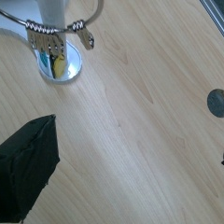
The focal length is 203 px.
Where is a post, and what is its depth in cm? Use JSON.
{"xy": [51, 11], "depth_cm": 16.6}
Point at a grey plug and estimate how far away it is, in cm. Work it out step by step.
Location: (219, 102)
Edge pixels: (219, 89), (219, 117)
Span in the image = 117 - 89 = 28 px
True span ≈ 4.9 cm
Depth = focal length × true span / span in the image = 203 × 4.9 / 28 = 35.5 cm
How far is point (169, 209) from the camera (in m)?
0.289
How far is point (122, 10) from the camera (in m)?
0.323
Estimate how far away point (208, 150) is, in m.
0.319
